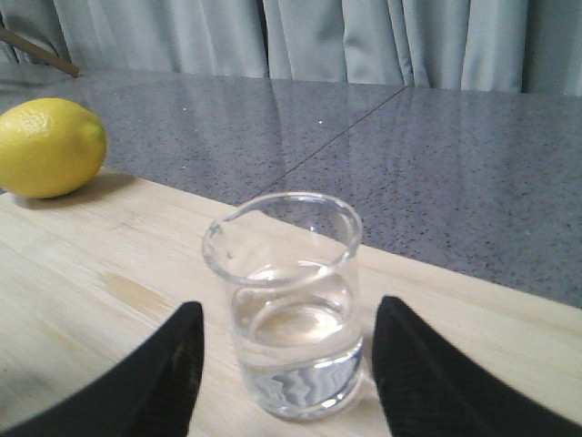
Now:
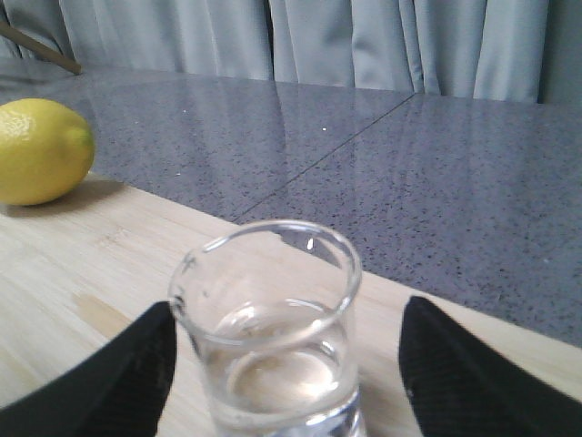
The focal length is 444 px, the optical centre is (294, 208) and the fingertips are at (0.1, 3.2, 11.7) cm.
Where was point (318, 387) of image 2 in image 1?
[325, 331]
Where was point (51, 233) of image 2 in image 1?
[71, 222]
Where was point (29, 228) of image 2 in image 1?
[49, 218]
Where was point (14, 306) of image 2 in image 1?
[45, 285]
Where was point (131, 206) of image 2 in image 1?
[143, 196]
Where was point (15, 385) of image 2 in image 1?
[56, 351]
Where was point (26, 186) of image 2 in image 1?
[45, 179]
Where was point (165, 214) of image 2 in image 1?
[177, 202]
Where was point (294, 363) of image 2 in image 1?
[304, 316]
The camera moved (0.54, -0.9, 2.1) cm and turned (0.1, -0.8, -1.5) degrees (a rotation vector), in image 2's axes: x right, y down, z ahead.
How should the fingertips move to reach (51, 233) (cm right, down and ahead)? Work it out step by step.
Same point in image 1: (71, 222)
Lens distortion: small
Without the rotation = (71, 222) rotated by (-0.1, 0.8, 1.5) degrees = (78, 217)
Disparity in x = 78 − 51 = 27 px
Pixels from centre = 78 − 294 = -216 px
Depth = (focal length × move right − pixels from centre × move ahead) / disparity = (444 × 0.54 − (-216) × 2.1) / 27 = (239.76 − (-453.6)) / 27 = 693.36 / 27 = 25.7 cm
Right of the camera ≈ -13.9 cm
Down from the camera ≈ 1.4 cm
From the fingertips = (right, down, depth) − fingertips = (-13.9, 1.4, 25.7) − (0.1, 3.2, 11.7) = (-14.0, -1.8, 14.0) cm
If I closed now, would that point be between the fingertips? no
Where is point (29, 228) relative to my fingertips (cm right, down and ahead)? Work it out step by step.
Same point in image 1: (49, 218)
Lens distortion: small
Without the rotation = (49, 218) rotated by (-0.1, 0.8, 1.5) degrees = (57, 212)
Disparity in x = 57 − 29 = 28 px
Pixels from centre = 57 − 294 = -237 px
Depth = (focal length × move right − pixels from centre × move ahead) / disparity = (444 × 0.54 − (-237) × 2.1) / 28 = (239.76 − (-497.7)) / 28 = 737.46 / 28 = 26.3 cm
Right of the camera ≈ -15.4 cm
Down from the camera ≈ 1.1 cm
From the fingertips = (right, down, depth) − fingertips = (-15.4, 1.1, 26.3) − (0.1, 3.2, 11.7) = (-15.5, -2.1, 14.6) cm
If I closed now, would that point be between the fingertips? no
